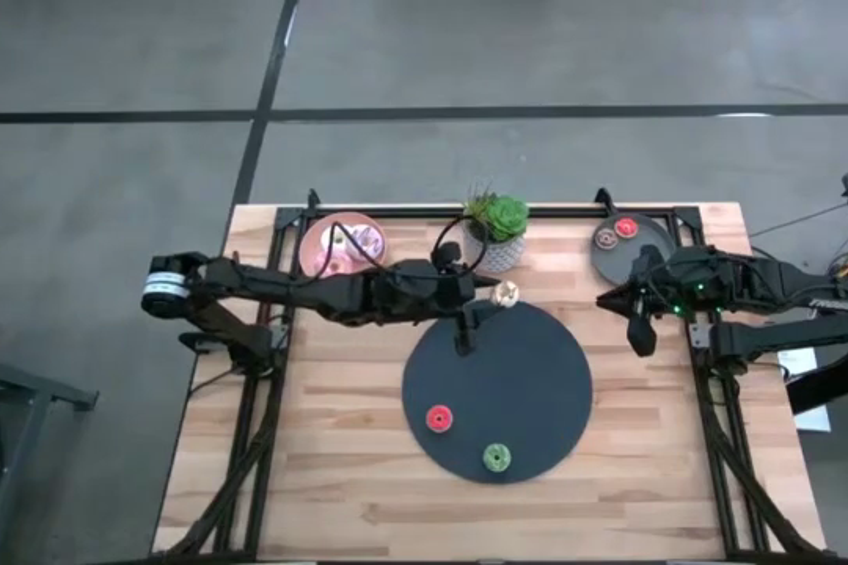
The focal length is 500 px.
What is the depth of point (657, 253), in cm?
83.1
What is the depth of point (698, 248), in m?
0.688
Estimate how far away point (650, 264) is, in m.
0.751
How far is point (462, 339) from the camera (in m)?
0.784
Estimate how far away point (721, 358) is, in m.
0.906
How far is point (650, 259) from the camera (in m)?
0.755
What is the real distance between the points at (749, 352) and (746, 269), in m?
0.239
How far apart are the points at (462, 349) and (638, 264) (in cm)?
29.9
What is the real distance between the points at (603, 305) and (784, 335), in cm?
31.7
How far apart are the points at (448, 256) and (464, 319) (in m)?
0.106
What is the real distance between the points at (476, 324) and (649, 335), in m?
0.266
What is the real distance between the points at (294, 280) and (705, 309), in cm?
60.6
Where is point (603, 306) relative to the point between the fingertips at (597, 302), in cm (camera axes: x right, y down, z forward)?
0.8, 0.8, -1.2
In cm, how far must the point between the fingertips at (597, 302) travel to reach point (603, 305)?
1.8
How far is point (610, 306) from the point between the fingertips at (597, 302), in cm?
2.9
